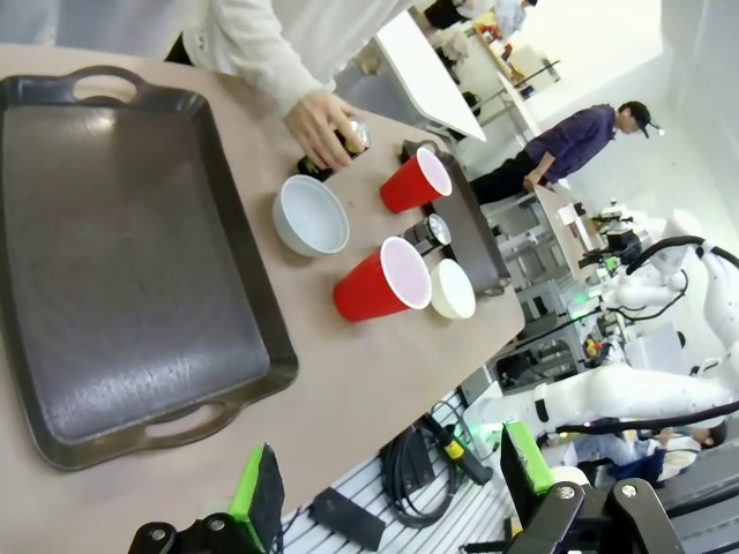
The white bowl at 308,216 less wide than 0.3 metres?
Yep
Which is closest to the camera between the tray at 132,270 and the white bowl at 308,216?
The tray is closer to the camera.
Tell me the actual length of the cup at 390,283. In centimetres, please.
Looks like 12.5 centimetres.
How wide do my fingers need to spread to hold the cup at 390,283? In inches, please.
I'd estimate 3.1 inches.
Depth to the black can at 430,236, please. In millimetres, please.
Its depth is about 612 millimetres.
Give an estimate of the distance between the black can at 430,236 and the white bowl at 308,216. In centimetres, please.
I'd say 18.0 centimetres.
